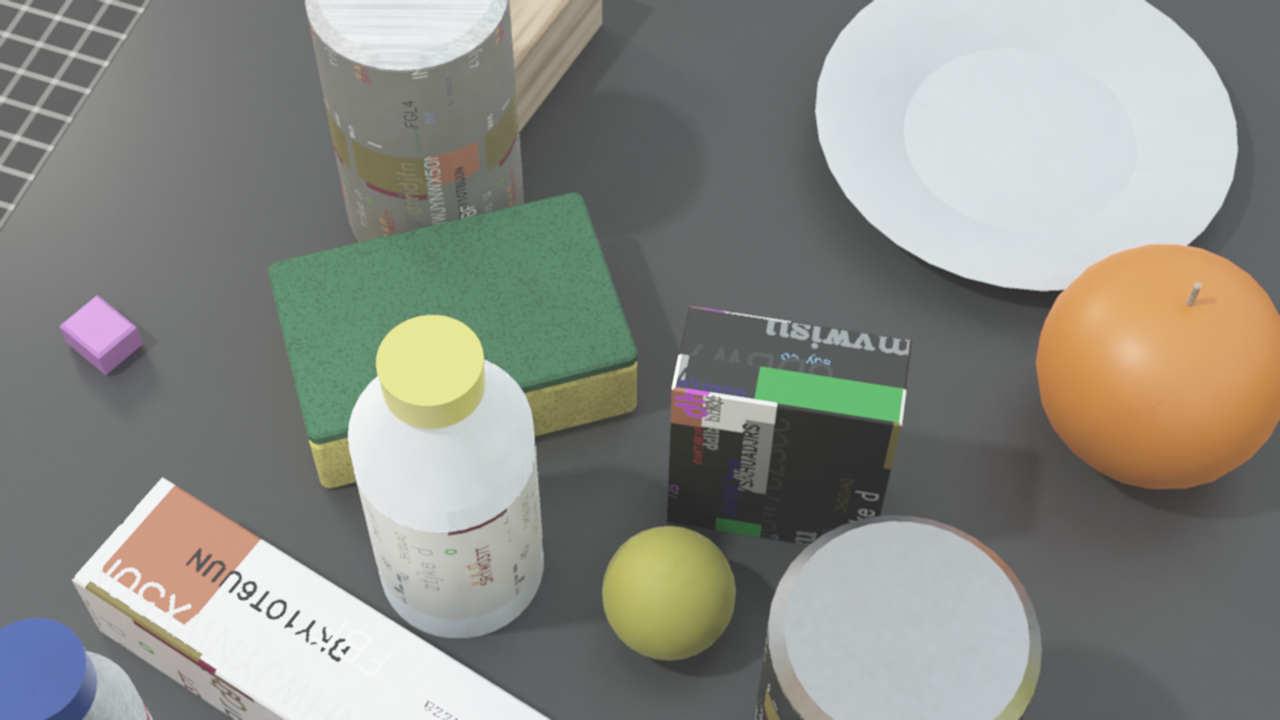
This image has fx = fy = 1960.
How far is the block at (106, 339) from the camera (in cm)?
70.2
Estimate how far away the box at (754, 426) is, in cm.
60.4
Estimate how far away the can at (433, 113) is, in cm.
65.7
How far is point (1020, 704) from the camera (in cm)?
52.0
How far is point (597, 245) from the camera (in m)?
0.685
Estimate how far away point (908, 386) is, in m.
0.699
